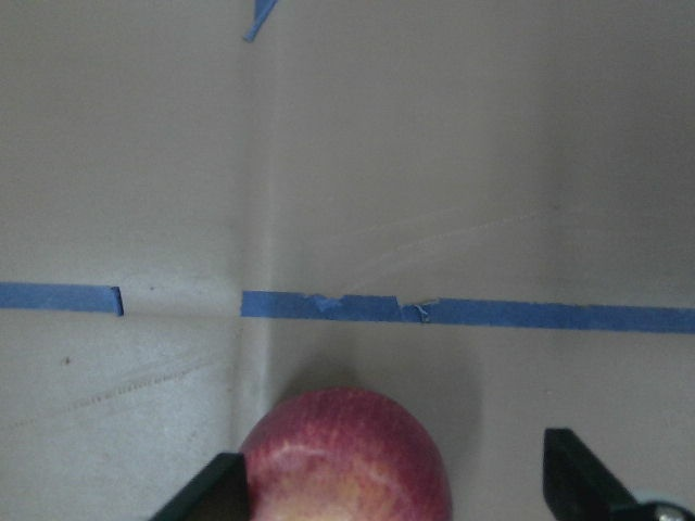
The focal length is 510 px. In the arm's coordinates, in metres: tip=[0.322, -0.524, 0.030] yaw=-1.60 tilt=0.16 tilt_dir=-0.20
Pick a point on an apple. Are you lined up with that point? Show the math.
Apple: at (339, 453)
Going straight down, the gripper lands at: (386, 442)
Gap right in the picture ≈ -0.015 m
Gap up in the picture ≈ 0.001 m
Picture right, in the arm's axes = (cos(yaw), sin(yaw)) = (cos(-1.60), sin(-1.60)) = (-0.029, -1.000)
Picture up, in the arm's axes = (-sin(yaw), cos(yaw)) = (1.000, -0.029)
Move = gap right · picture right + gap up · picture up = -0.015 · (-0.029, -1.000) + 0.001 · (1.000, -0.029) = (0.001, 0.015) m
Target = tip + move = (0.322, -0.524) + (0.001, 0.015) = (0.323, -0.509) m
Distance to move = √(0.001² + 0.015²) = 0.015 m
Lined up (within 0.02 m)? 0.015 < 0.02, so yes
